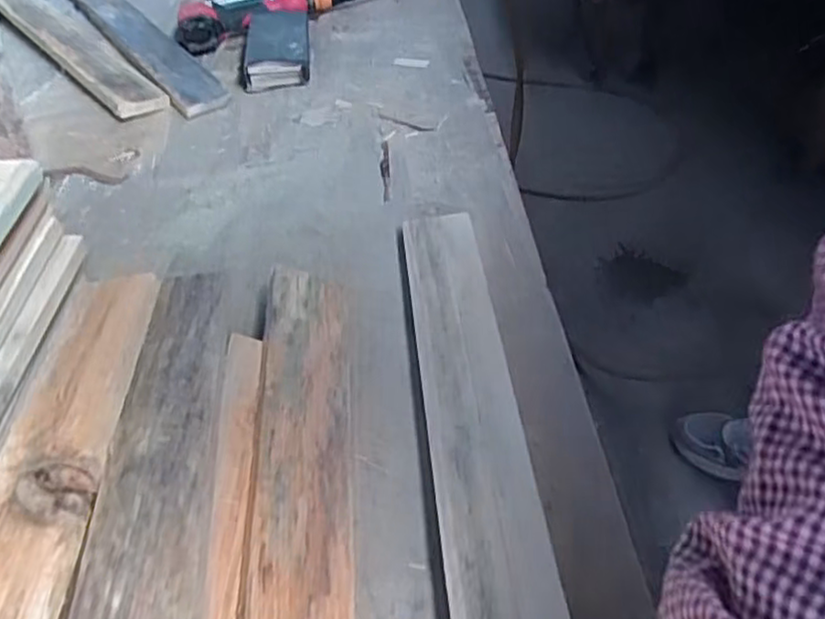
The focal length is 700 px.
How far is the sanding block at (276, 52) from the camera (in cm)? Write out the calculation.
Endpoints: (276, 11), (276, 89)
Real size ≈ 9.7 cm
Apparent size = 89 - 11 = 78 px
Depth = focal length * real size / apparent size = 700 * 9.7 / 78 = 87.1 cm
